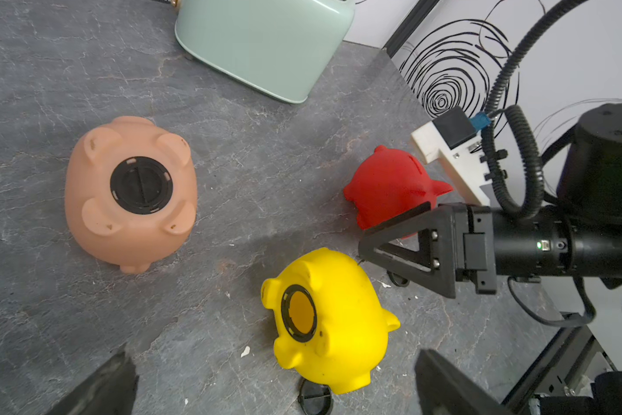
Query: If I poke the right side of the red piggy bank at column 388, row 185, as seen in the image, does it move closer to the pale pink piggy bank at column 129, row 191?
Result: yes
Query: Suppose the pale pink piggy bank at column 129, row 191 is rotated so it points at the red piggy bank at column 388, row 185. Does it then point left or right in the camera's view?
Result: right
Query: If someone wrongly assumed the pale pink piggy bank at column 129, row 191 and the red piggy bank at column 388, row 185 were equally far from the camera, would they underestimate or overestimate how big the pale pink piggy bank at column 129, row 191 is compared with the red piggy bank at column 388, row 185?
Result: overestimate
